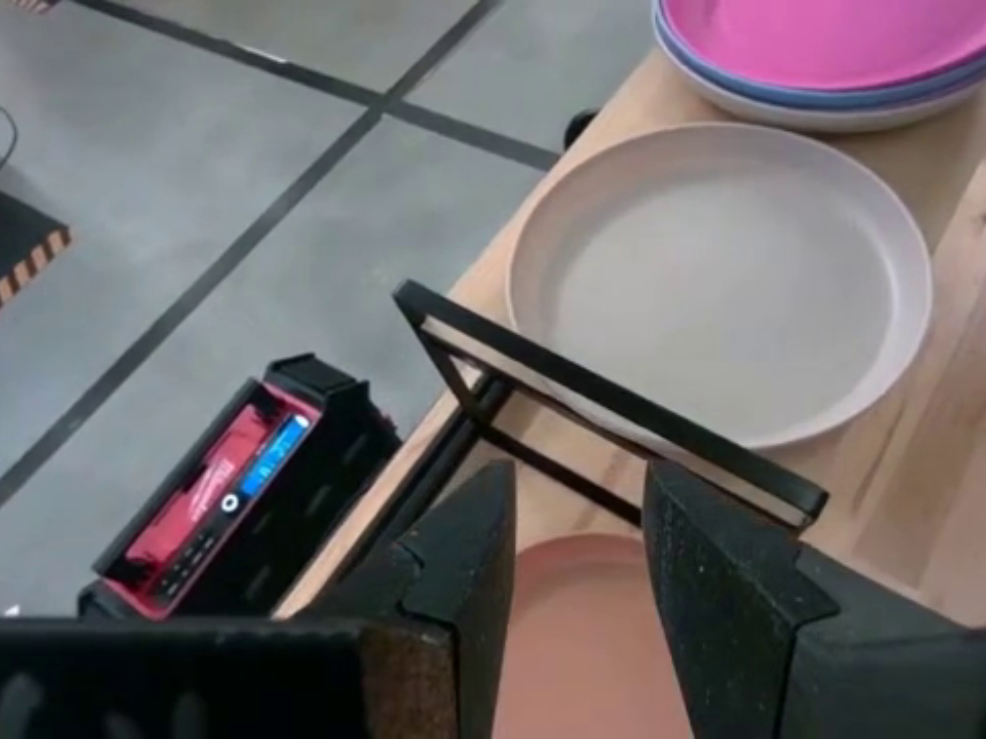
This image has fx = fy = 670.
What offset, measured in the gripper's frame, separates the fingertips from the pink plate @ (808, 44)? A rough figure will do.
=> right: 0.14 meters, up: 0.10 meters, forward: 0.30 meters
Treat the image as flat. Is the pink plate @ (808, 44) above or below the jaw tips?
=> above
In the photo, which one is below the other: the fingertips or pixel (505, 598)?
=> pixel (505, 598)
